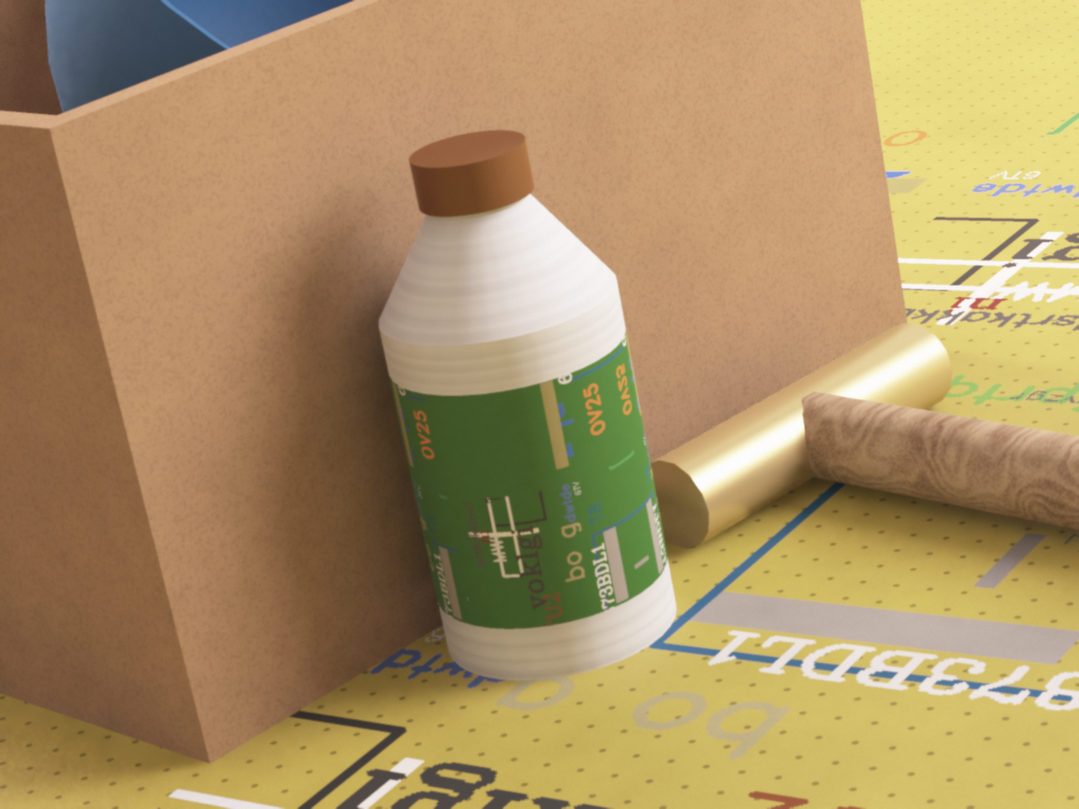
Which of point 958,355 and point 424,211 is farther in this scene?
point 958,355

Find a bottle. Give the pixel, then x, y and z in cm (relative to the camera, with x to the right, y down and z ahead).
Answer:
(521,425), at (-0.4, 0.5, 69.7)

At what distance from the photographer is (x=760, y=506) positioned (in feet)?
2.596

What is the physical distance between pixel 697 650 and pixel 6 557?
186mm

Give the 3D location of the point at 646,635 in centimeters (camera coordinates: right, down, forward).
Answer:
(2.8, 6.0, 72.8)

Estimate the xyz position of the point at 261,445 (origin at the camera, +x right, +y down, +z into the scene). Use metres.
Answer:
(-0.071, 0.010, 0.711)

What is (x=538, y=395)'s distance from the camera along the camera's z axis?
2.280 ft

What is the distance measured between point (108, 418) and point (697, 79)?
222 millimetres

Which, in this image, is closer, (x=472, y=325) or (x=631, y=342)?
(x=472, y=325)

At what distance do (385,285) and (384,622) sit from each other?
0.299 feet

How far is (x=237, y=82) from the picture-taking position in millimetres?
691

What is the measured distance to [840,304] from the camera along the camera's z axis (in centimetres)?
87.3

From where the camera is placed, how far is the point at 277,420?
71.4 centimetres

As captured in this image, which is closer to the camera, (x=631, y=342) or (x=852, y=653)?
(x=852, y=653)

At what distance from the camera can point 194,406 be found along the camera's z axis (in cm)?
69.4

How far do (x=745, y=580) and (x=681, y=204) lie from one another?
0.122 meters

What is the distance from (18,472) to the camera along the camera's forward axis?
723 mm

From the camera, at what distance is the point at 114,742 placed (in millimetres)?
734
